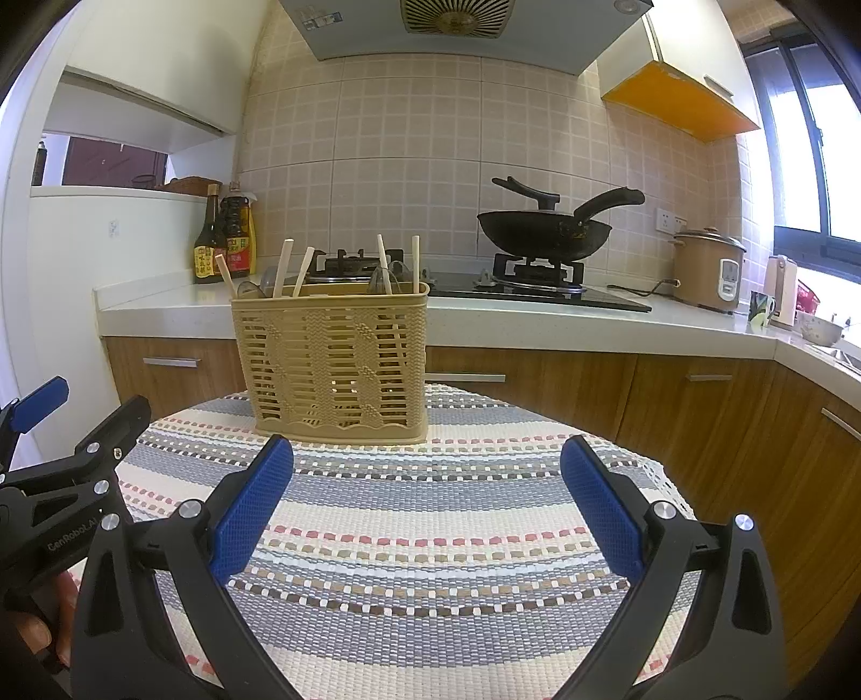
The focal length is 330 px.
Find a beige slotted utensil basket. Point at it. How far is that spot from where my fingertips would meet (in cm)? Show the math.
Where the fingertips would meet: at (432, 441), depth: about 12.9 cm
Beige slotted utensil basket: at (333, 361), depth: about 28.2 cm
Forward = object depth - fingertip depth = 28.2 - 12.9 = 15.3 cm
Right of the fingertips: about -8.5 cm
Down from the fingertips: about -2.7 cm
Distance = sqrt(forward^2 + right^2 + down^2) = sqrt(15.3^2 + (-8.5)^2 + (-2.7)^2) = 17.7 cm
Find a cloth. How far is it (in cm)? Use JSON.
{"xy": [444, 567], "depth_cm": 18.1}
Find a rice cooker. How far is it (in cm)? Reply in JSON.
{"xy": [706, 268], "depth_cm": 71.3}
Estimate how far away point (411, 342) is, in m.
0.281
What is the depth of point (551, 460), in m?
0.285
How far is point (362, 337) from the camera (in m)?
0.276
